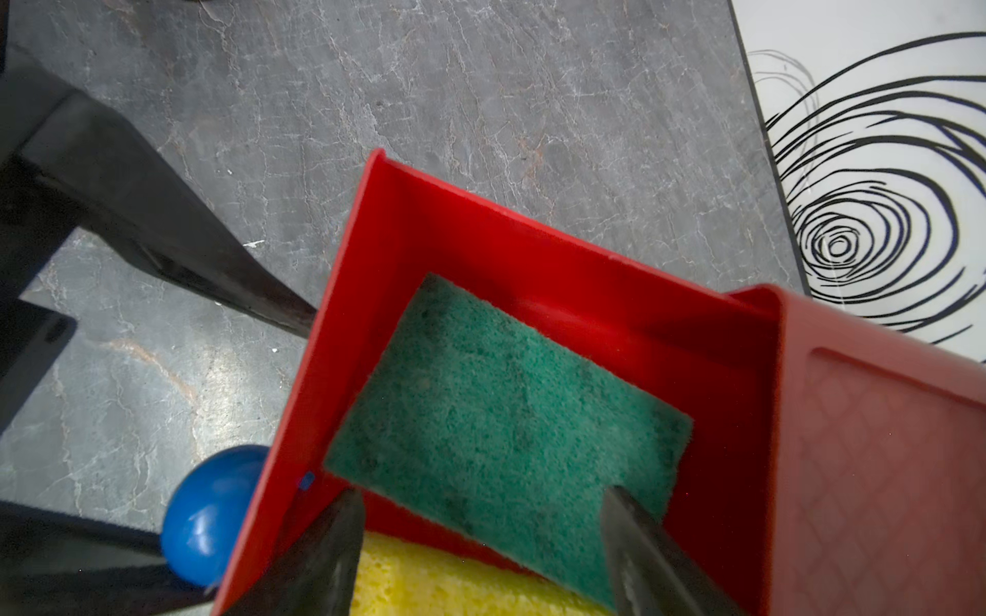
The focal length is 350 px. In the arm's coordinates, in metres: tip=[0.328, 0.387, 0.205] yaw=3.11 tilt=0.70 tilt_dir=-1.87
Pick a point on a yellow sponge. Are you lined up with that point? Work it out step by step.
Yellow sponge: at (412, 578)
Where the gripper would land if it went straight down: (472, 482)
Offset right in the image ≈ -0.018 m
Offset up in the image ≈ -0.024 m
Image right, in the arm's axes = (cos(yaw), sin(yaw)) = (cos(3.11), sin(3.11)) = (-1.000, 0.032)
Image up, in the arm's axes = (-sin(yaw), cos(yaw)) = (-0.032, -1.000)
Move = offset right × image right + offset up × image up = -0.018 × (-1.000, 0.032) + (-0.024) × (-0.032, -1.000) = (0.019, 0.023) m
Goal = tip + move = (0.328, 0.387) + (0.019, 0.023) = (0.347, 0.410) m
Distance to move = √(0.019² + 0.023²) = 0.030 m
Lined up (within 0.02 m)? 0.030 ≥ 0.02, so no
